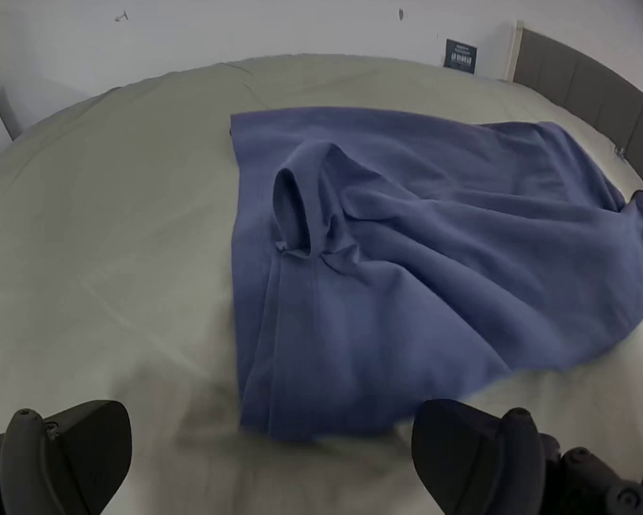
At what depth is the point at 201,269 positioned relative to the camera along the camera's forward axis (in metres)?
0.15

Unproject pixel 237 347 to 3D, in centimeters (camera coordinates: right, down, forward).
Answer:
(-4.1, 4.5, 12.3)

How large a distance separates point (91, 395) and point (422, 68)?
3.148 feet

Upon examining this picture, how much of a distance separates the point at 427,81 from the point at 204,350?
26.46 inches

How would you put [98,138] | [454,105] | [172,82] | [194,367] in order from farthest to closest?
[172,82] → [454,105] → [98,138] → [194,367]

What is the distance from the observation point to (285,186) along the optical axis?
0.17 m

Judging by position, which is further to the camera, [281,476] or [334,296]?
[334,296]

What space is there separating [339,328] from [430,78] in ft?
2.29

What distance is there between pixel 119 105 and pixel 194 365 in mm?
626

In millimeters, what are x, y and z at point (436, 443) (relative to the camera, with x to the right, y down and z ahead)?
(40, 58, 69)

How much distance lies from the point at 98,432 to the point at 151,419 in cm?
6.0

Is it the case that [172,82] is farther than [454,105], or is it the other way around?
[172,82]

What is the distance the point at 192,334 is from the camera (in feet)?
0.42

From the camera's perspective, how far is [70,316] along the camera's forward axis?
12.1 cm

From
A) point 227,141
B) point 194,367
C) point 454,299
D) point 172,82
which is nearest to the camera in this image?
point 194,367

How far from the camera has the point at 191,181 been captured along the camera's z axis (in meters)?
0.21

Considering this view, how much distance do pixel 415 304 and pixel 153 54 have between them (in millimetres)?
1080

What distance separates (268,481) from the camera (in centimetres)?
8.8

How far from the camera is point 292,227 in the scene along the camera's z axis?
15.9 cm

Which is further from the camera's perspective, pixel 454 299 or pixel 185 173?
pixel 185 173

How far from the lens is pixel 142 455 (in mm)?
84

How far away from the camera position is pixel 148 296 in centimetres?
13.8

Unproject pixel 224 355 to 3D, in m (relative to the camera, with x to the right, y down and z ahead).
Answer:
(-0.048, 0.049, 0.122)
